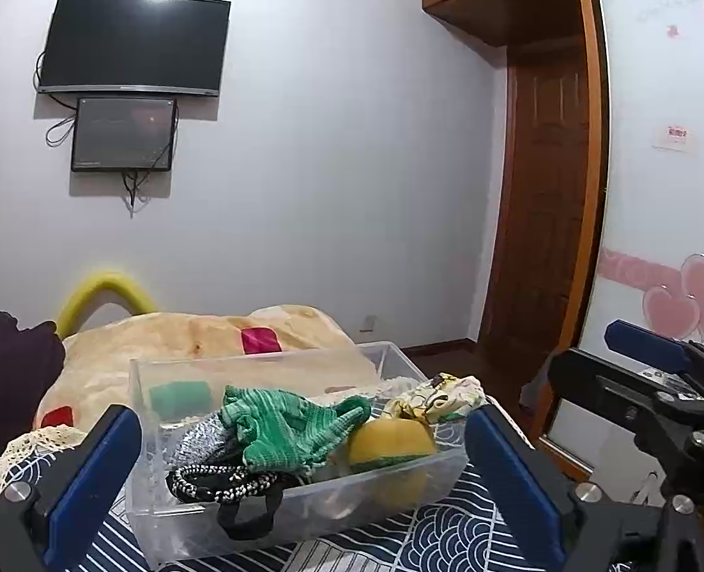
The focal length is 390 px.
Of the two, the floral scrunchie near (444, 393) and the yellow sponge near (390, 444), the farther is the floral scrunchie.
The distance from the camera to the beige blanket near (202, 342) is 31.0 inches.
The camera sees the spot at (206, 230) at a depth of 60.9 inches.
